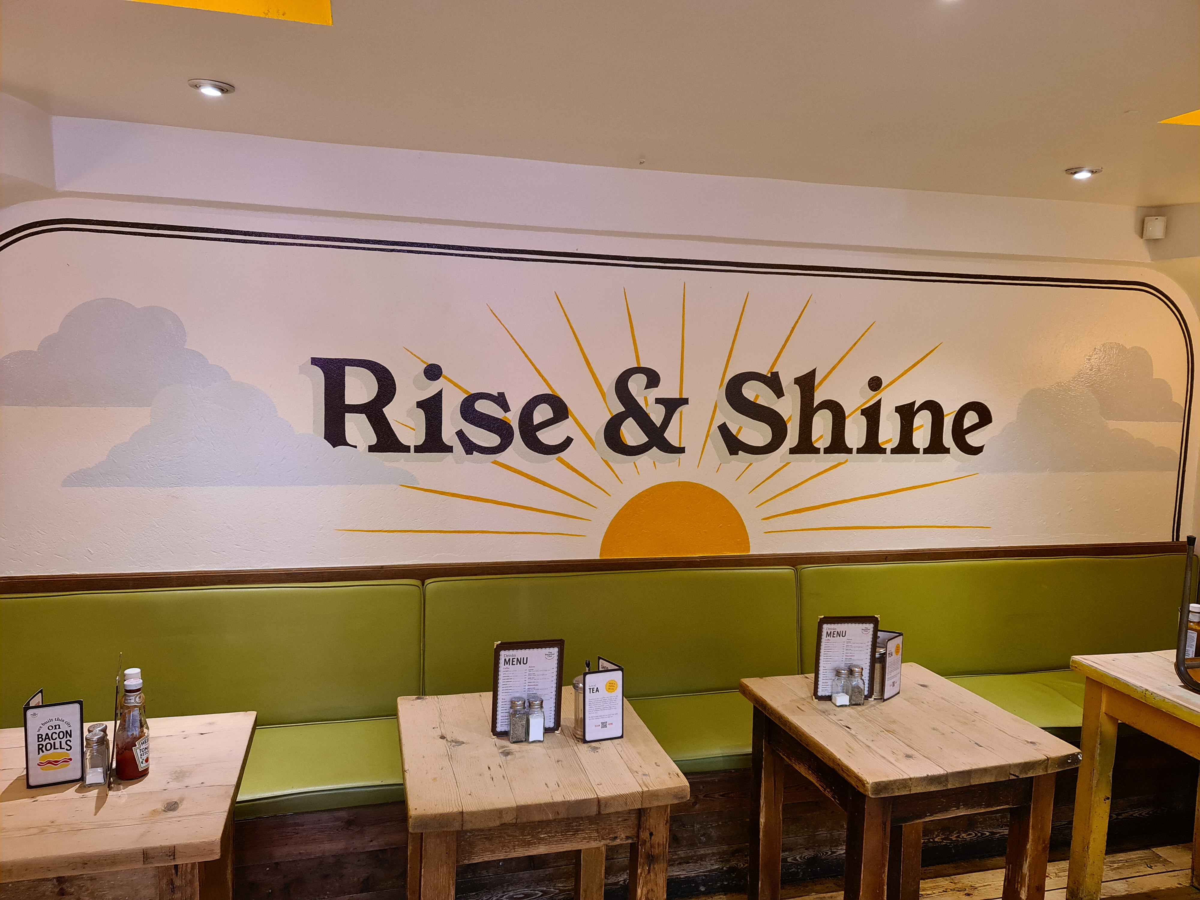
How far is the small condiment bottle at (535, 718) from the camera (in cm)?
209.2
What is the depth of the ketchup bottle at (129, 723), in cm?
186.0
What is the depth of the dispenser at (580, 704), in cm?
211.9
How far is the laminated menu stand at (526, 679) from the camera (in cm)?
212.1
